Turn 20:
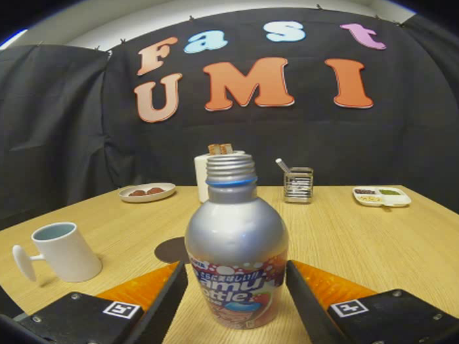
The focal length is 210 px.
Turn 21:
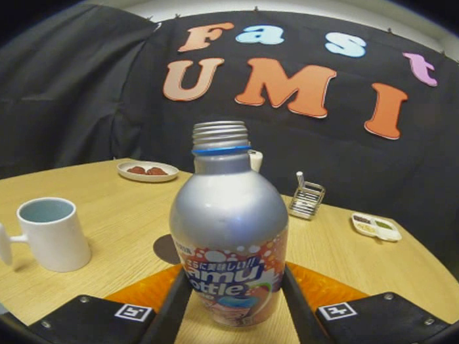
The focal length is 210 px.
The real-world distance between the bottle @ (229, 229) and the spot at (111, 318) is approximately 7.4cm.
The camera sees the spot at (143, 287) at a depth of 9.6cm.
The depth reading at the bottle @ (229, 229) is 9.3cm.
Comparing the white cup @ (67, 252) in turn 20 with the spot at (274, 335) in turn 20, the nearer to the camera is the spot at (274, 335) in turn 20.
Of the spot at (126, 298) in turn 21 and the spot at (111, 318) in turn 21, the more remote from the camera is the spot at (126, 298) in turn 21.
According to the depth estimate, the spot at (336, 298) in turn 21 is 7.9cm from the camera.
